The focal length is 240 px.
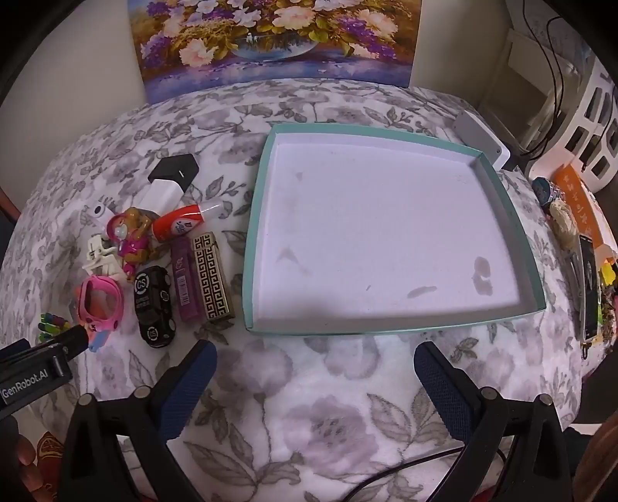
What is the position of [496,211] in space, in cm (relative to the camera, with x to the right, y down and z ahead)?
(23.7, -7.9, 23.2)

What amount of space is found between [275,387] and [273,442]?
4.5cm

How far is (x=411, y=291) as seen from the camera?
190mm

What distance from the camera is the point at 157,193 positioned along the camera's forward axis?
203 mm

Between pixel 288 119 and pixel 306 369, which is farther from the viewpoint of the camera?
pixel 288 119

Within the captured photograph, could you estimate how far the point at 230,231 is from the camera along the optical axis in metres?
0.213

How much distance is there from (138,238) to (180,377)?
17.7 cm

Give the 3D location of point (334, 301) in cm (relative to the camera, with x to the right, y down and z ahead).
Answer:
(1.7, 2.4, 18.6)

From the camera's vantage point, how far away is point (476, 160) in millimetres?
254

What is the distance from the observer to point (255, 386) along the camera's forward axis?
161 millimetres

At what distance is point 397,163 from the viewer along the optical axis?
252mm

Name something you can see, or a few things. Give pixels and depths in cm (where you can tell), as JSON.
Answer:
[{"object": "flower painting", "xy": [278, 39]}, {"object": "whole tray", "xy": [255, 232], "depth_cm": 18.4}, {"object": "white box", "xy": [483, 139], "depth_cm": 25.3}, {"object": "grey floral cloth", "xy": [309, 386], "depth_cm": 16.2}]

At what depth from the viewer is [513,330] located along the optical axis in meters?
0.176

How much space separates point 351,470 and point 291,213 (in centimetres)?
23.0

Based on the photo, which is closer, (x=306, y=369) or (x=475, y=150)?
(x=306, y=369)

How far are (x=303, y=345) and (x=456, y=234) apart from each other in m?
0.188

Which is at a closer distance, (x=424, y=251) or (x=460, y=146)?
(x=424, y=251)

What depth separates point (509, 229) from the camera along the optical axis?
8.42 inches
